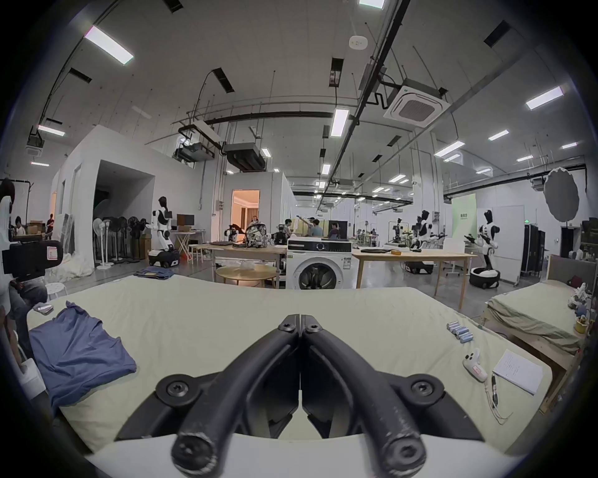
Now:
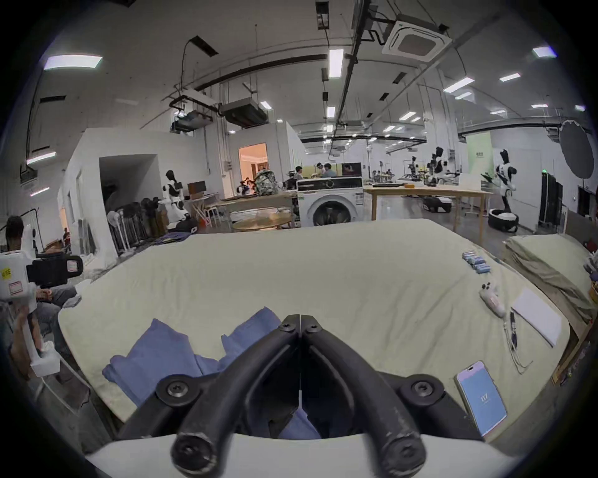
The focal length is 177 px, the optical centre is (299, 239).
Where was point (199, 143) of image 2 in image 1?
[197, 177]
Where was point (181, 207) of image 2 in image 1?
[166, 237]
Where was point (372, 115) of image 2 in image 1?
[364, 175]
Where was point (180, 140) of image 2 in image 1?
[180, 168]
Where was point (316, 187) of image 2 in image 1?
[306, 247]
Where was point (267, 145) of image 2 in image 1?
[261, 192]
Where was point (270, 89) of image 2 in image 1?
[274, 137]
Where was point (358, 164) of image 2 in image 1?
[344, 222]
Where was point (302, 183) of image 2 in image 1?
[293, 242]
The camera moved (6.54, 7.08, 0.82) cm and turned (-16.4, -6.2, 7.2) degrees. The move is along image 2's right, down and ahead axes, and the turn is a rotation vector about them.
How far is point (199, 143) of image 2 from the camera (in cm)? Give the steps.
Match in image 1: (197, 177)
Lens distortion: too large to triangulate
Depth by eye ≈ 530.4 cm
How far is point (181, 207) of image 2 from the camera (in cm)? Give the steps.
Match in image 1: (166, 237)
Lens distortion: too large to triangulate
Depth by eye ≈ 346.0 cm
